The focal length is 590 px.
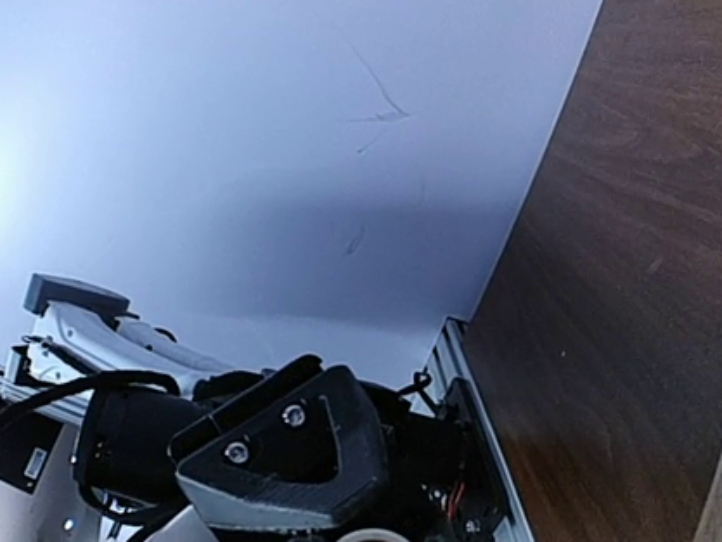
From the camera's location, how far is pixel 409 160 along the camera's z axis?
24.86 inches

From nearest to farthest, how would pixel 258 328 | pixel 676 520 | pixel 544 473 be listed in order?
pixel 676 520 < pixel 544 473 < pixel 258 328

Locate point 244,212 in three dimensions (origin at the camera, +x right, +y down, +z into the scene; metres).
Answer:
(-0.130, -0.066, 0.650)

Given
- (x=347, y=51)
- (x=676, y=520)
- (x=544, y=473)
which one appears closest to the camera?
(x=676, y=520)

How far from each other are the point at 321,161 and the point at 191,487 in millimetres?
504

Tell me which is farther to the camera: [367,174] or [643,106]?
[367,174]

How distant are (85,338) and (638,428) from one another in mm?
370

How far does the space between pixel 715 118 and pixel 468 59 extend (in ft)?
1.09

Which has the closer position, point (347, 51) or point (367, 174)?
point (347, 51)

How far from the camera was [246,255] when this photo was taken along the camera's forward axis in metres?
0.67

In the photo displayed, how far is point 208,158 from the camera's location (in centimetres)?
62.7

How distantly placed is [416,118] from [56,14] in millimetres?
428

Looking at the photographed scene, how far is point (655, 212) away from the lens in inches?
13.83

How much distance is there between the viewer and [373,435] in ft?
0.47

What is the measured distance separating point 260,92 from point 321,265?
0.679ft

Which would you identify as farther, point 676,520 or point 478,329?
point 478,329

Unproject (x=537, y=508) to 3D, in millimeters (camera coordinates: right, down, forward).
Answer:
(123, 166, 376)

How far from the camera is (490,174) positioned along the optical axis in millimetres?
635

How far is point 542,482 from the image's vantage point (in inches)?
15.03

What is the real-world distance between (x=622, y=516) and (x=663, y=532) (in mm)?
38

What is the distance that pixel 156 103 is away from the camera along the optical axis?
603 mm

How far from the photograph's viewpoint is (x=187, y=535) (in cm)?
19.7

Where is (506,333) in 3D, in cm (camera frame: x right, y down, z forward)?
(13.5, 5.8, 53.2)
